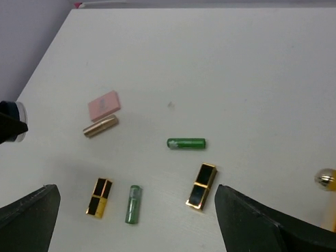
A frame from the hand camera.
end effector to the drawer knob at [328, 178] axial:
7cm
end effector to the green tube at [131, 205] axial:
16cm
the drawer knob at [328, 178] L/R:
Right
